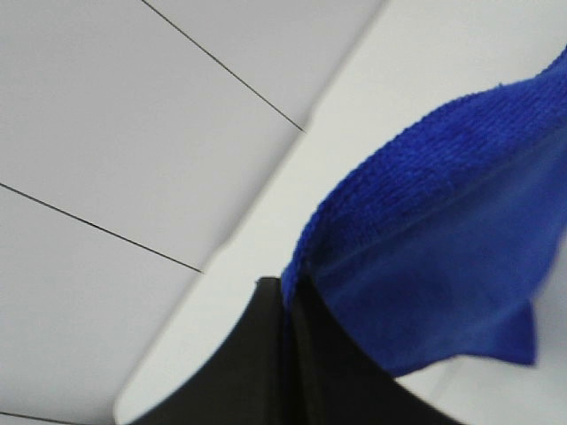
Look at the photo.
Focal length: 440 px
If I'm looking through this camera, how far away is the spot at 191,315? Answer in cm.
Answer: 70.6cm
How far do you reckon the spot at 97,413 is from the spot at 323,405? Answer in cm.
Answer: 81.6cm
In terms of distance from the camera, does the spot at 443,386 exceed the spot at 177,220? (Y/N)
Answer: N
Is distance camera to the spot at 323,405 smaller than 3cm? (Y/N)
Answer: N
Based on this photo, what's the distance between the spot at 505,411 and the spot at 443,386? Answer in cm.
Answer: 5.7cm
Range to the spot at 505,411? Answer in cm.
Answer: 37.5cm
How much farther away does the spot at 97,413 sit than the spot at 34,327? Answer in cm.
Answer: 11.6cm
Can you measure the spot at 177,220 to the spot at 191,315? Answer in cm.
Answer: 16.8cm
